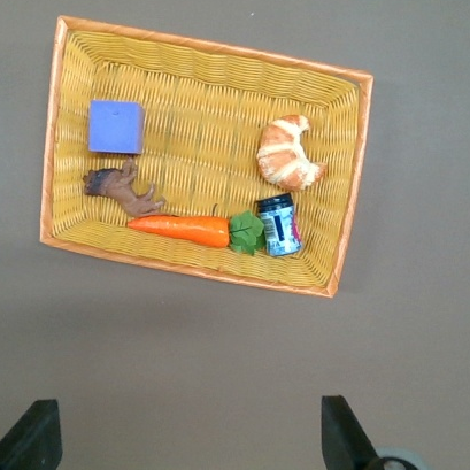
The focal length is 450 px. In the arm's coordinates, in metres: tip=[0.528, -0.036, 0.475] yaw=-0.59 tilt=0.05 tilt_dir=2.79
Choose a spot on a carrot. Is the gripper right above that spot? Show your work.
Carrot: pixel (208, 231)
Going straight down, the gripper lands at: (225, 244)
Offset right in the image: about -0.023 m
Offset up in the image: about 0.018 m
Image right, in the arm's axes = (cos(yaw), sin(yaw)) = (cos(-0.59), sin(-0.59)) = (0.831, -0.556)
Image up, in the arm's axes = (-sin(yaw), cos(yaw)) = (0.556, 0.831)
Move = offset right * image right + offset up * image up = -0.023 * (0.831, -0.556) + 0.018 * (0.556, 0.831) = (-0.009, 0.028) m
Goal = tip + move = (0.528, -0.036) + (-0.009, 0.028) = (0.519, -0.008) m
Length of the move = sqrt((-0.009)^2 + 0.028^2) = 0.029 m
Lined up (within 0.02 m)? 0.029 >= 0.02, so no
